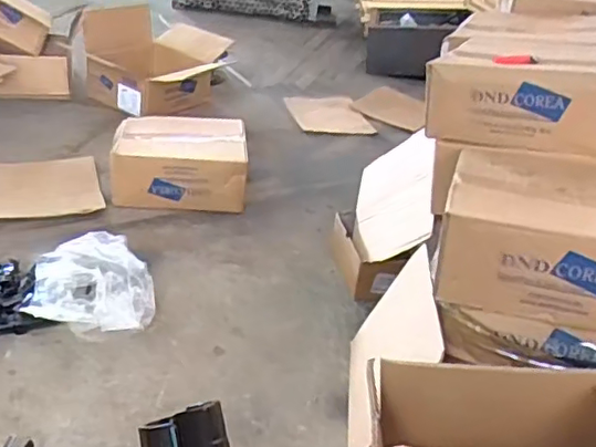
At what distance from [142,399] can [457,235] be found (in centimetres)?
56.5

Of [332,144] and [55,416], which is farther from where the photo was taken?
[332,144]

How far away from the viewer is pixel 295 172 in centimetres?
201.7

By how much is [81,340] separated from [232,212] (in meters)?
0.590

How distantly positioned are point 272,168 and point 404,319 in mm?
1016

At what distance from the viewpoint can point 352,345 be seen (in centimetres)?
125.6

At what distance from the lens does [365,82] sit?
9.536 feet

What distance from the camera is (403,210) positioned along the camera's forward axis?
133.7 cm

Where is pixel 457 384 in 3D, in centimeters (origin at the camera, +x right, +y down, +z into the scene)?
(20.1, 20.4, 84.2)

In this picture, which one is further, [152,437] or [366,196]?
[366,196]

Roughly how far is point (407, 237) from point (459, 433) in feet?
1.738

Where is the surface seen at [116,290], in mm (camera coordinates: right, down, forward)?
(-344, 127, 1241)

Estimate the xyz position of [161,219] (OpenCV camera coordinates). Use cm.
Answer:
(-33.4, -0.9, 160.6)

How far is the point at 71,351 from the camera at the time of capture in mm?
1144

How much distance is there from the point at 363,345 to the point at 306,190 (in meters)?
0.771

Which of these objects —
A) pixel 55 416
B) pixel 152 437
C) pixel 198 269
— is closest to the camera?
pixel 152 437

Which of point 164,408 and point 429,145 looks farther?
point 429,145

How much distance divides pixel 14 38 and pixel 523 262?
1800 mm

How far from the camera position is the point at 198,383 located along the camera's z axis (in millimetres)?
1074

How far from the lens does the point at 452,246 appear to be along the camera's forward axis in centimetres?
93.2

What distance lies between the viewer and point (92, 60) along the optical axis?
88.56 inches

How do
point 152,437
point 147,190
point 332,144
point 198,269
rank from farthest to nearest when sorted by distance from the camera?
point 332,144 → point 147,190 → point 198,269 → point 152,437

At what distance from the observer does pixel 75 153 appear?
6.162 ft
